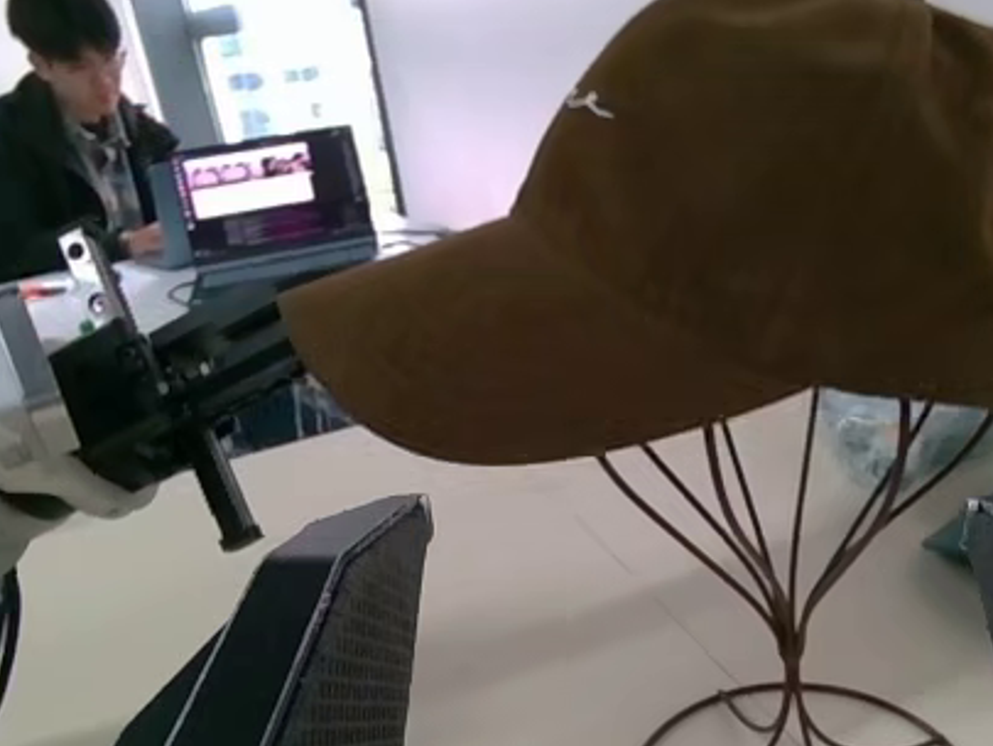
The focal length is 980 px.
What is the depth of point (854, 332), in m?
0.249
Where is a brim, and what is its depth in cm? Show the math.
Location: (471, 347)
Opposite edges: (503, 219), (573, 457)
Apparent span = √((573 − 503)² + (457 − 219)²) = 248 px
True span ≈ 7.3 cm
Distance from the camera = focal length × true span ÷ apparent span = 980 × 7.3 ÷ 248 = 28.8 cm
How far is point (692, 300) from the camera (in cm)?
25.8
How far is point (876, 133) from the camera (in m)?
0.251
